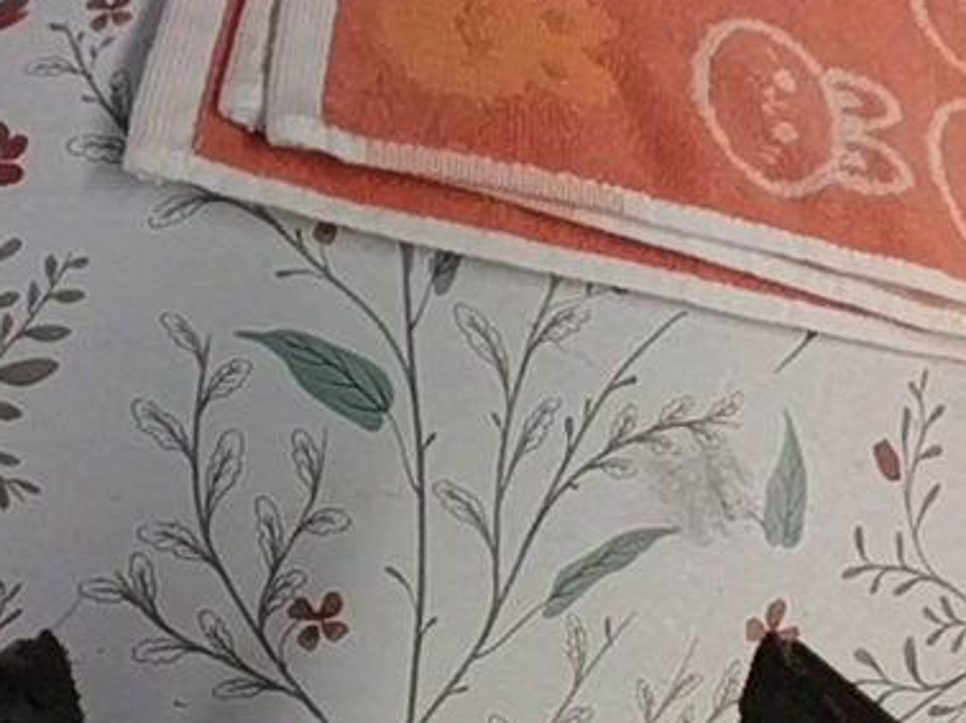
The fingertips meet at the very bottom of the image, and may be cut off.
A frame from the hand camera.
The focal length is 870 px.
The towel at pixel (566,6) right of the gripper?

Yep

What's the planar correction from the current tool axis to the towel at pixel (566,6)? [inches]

Right: 1.5 inches; up: 2.1 inches.

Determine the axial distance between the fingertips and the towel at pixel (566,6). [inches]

Approximately 6.0 inches.

